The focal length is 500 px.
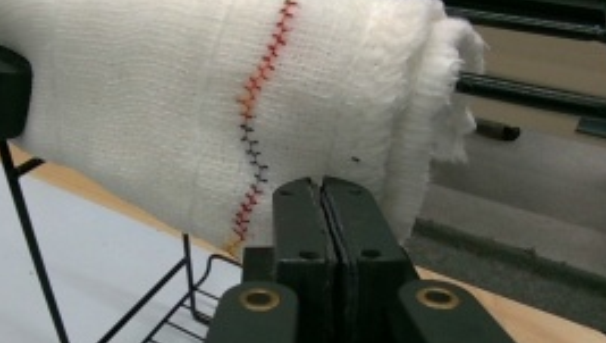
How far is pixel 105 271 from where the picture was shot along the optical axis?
1.337ft

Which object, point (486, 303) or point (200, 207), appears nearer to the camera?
point (200, 207)

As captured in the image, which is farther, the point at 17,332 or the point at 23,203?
the point at 17,332

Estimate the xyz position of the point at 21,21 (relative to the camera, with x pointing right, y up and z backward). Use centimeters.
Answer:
(-8.2, 4.4, -14.0)

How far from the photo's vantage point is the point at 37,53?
142 mm

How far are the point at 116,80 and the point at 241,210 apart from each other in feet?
0.168

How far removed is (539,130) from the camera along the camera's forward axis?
130.8 centimetres

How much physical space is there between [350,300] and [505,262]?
1406mm

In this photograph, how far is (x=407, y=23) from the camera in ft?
0.392

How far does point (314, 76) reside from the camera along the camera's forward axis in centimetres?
12.1

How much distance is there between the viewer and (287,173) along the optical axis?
13.0 centimetres

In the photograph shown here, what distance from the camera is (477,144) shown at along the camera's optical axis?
6.196ft

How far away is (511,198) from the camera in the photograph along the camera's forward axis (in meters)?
1.606

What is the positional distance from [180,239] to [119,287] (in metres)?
0.072

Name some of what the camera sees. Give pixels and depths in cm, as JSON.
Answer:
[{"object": "cloth", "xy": [169, 85], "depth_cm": 13.3}]

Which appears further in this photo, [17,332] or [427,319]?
[17,332]

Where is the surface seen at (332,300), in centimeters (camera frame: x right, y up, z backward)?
(0.5, -2.0, -7.8)

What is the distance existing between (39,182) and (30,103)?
0.408 m
